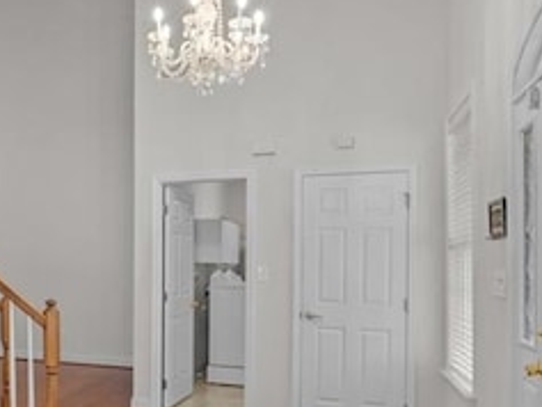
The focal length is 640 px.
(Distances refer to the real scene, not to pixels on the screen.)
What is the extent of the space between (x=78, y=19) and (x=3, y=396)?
5042 millimetres

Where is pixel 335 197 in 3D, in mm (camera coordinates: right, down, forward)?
(446, -25, 5318)

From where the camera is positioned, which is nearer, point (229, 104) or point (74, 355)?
point (229, 104)

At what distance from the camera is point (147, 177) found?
219 inches

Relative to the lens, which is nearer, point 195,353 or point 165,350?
point 165,350

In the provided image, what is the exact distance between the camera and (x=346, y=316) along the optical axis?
5233 mm

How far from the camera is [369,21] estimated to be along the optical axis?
213 inches

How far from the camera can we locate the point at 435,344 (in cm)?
514

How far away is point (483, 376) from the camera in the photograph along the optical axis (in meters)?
3.80

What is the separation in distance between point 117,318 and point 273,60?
3.64m

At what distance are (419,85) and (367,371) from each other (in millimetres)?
2209

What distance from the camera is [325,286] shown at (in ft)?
17.3

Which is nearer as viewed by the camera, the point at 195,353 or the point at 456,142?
the point at 456,142

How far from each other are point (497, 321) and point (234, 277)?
4015 millimetres

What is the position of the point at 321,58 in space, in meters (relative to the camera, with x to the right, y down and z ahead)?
(0.33, -1.13, 5.44)

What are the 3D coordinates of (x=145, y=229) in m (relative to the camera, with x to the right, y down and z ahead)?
(-1.13, 0.24, 5.55)

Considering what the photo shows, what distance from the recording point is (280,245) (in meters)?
5.37

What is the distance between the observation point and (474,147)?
4100mm

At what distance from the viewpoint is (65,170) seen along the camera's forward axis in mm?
7467

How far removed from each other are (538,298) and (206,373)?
4792mm

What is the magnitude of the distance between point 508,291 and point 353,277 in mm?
1982
